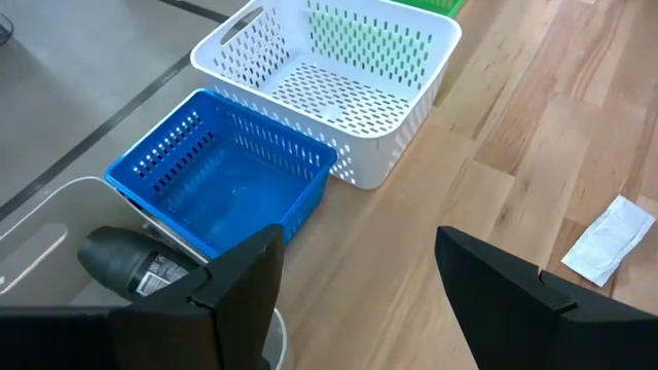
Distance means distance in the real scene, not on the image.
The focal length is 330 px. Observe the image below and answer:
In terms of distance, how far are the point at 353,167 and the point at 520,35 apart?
0.933 ft

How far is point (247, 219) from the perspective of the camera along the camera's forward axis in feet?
0.95

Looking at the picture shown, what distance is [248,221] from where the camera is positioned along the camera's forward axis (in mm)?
288

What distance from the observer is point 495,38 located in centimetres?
38.4

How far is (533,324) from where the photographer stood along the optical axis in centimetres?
6.2

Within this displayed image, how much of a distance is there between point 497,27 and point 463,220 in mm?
265

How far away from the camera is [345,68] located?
0.37 meters

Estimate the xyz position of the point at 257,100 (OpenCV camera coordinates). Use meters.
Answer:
(-0.056, -0.067, 0.256)

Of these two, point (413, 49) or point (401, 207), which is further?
point (413, 49)

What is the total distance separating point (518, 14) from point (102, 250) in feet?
1.63

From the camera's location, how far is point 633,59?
0.35 m

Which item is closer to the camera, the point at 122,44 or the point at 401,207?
the point at 401,207

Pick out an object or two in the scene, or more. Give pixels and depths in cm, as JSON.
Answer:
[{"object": "blue bin", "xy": [221, 180], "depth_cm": 31.2}]

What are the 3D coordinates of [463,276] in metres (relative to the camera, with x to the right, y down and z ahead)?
(0.035, 0.024, 0.087)

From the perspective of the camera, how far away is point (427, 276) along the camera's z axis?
252mm

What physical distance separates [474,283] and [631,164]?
0.998 feet

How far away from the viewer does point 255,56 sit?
0.34 metres

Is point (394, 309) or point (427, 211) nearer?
point (394, 309)
